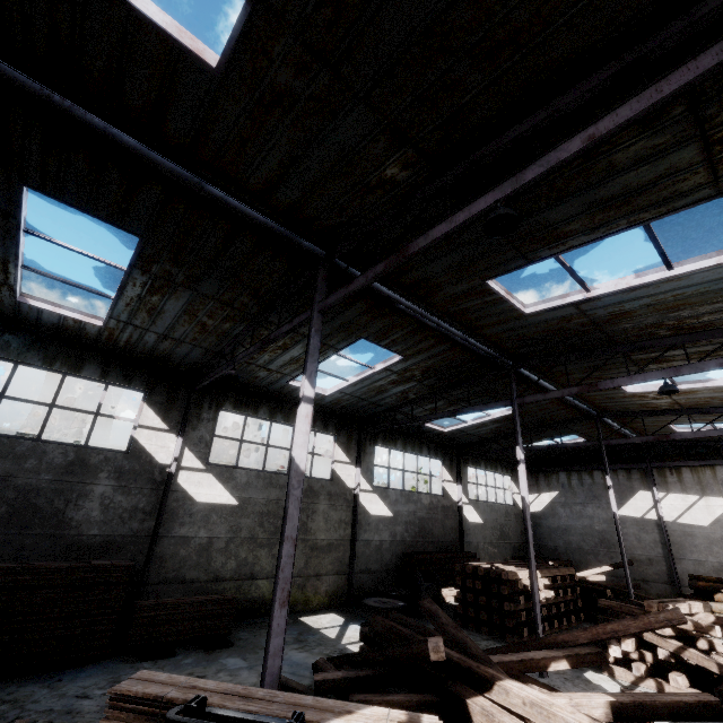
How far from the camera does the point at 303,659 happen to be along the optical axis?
9344 millimetres

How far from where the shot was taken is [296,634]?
36.8 ft

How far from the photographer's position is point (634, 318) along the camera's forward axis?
8.79 meters

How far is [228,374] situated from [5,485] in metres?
6.32

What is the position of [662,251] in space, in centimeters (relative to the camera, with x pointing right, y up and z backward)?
(551, 201, -661)

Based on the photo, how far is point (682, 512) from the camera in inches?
778

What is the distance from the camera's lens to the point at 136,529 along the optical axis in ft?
36.0

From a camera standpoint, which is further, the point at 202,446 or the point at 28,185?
the point at 202,446

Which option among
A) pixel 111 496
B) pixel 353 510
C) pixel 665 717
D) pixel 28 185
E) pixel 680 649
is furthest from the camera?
pixel 353 510

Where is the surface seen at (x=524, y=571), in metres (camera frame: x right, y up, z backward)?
(5.95, -7.64, -13.19)

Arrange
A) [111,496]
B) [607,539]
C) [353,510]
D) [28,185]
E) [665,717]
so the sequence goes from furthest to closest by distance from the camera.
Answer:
[607,539] → [353,510] → [111,496] → [28,185] → [665,717]

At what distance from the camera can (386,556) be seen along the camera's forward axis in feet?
55.5

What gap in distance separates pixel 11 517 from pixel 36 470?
3.94ft

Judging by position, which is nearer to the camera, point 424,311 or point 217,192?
point 217,192

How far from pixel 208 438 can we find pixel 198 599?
493cm

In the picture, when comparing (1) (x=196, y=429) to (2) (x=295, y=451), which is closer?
(2) (x=295, y=451)

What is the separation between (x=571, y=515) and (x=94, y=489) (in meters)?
26.0

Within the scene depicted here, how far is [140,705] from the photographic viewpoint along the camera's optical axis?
2.91 meters

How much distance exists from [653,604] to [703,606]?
2.39 m

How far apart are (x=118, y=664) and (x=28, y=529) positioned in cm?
422

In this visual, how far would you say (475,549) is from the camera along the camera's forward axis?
21.3 m

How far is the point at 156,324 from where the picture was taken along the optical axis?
10.4 meters

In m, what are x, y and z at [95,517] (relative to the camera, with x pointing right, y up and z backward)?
(-7.67, -4.51, -10.42)
